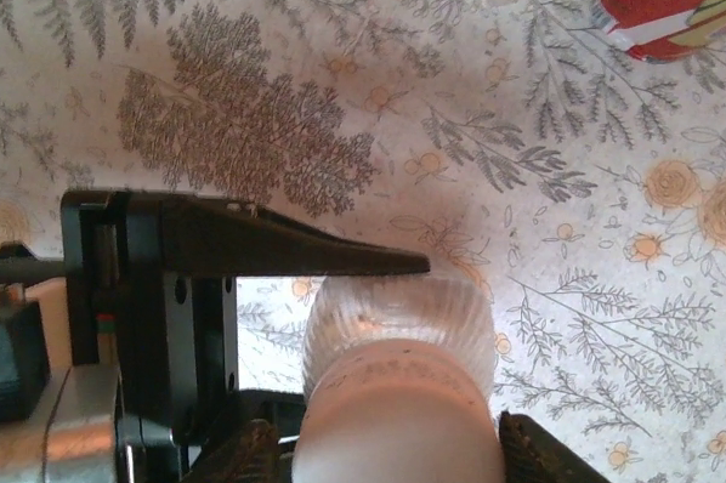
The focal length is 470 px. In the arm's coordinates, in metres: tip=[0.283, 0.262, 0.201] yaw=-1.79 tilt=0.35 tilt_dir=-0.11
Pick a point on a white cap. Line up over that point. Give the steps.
White cap: at (396, 454)
Spot straight below the gripper: (389, 440)
Gap right in the image ≈ 0.001 m
Gap up in the image ≈ 0.003 m
Image right, in the arm's axes = (cos(yaw), sin(yaw)) = (cos(-1.79), sin(-1.79)) = (-0.217, -0.976)
Image up, in the arm's axes = (-sin(yaw), cos(yaw)) = (0.976, -0.217)
Move = gap right × image right + gap up × image up = 0.001 × (-0.217, -0.976) + 0.003 × (0.976, -0.217) = (0.003, -0.002) m
Target = tip + move = (0.283, 0.262) + (0.003, -0.002) = (0.286, 0.260) m
Distance to move = √(0.003² + (-0.002)²) = 0.004 m
Lined up already (within 0.02 m)? 0.004 < 0.02, so yes
